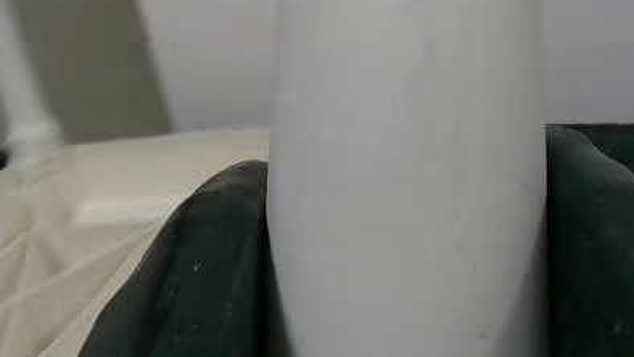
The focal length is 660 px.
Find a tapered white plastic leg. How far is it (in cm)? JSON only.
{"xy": [407, 151], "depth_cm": 6.9}
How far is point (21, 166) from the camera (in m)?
0.538
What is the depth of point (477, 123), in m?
0.071
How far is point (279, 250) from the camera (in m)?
0.074
